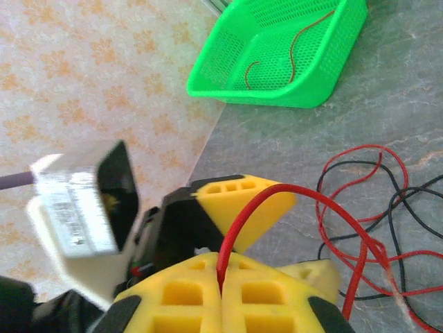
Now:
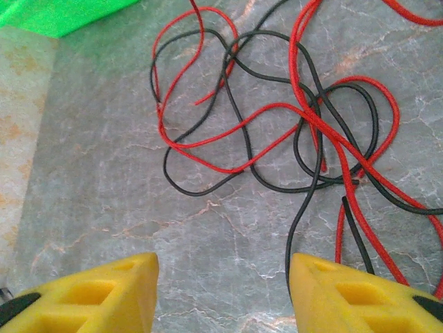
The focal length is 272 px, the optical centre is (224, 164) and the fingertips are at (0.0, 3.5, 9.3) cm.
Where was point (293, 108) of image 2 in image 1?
out of view
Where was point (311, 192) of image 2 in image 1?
out of view
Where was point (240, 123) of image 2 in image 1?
[397, 254]
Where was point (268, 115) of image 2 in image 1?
[427, 260]
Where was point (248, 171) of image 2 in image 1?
[400, 297]
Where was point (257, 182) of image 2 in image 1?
[406, 310]
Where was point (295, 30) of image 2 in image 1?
out of view
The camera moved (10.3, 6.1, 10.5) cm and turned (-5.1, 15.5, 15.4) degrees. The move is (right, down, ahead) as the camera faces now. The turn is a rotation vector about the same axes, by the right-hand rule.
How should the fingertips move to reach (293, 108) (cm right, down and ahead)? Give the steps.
Same point in image 1: out of view, so can't triangulate
Depth ≈ 19.5 cm
Right of the camera = (x - centre x) × depth / focal length = (293 - 224) × 19.5 / 272 = 4.9 cm
Down from the camera = (y - centre y) × depth / focal length = (108 - 164) × 19.5 / 272 = -4.0 cm
Offset = (right, down, depth) - fingertips = (4.9, -4.0, 19.5) - (0.0, 3.5, 9.3) = (4.9, -7.5, 10.2) cm
Between the fingers? no
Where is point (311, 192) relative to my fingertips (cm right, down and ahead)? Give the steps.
Same point in image 1: out of view, so can't triangulate
Depth ≈ 17.4 cm
Right of the camera = (x - centre x) × depth / focal length = (311 - 224) × 17.4 / 272 = 5.6 cm
Down from the camera = (y - centre y) × depth / focal length = (192 - 164) × 17.4 / 272 = 1.8 cm
Offset = (right, down, depth) - fingertips = (5.6, 1.8, 17.4) - (0.0, 3.5, 9.3) = (5.6, -1.7, 8.1) cm
Between the fingers? no
